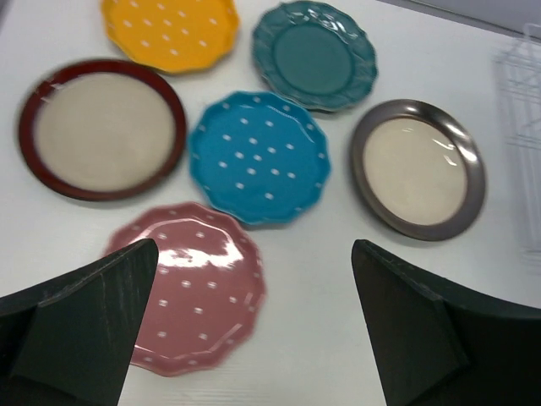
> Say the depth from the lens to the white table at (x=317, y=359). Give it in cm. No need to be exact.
about 41 centimeters
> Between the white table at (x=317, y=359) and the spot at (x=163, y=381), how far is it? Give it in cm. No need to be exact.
about 18 centimeters
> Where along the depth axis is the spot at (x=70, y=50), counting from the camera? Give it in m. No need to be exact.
about 0.46 meters
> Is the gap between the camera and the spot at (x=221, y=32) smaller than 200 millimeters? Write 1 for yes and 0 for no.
0
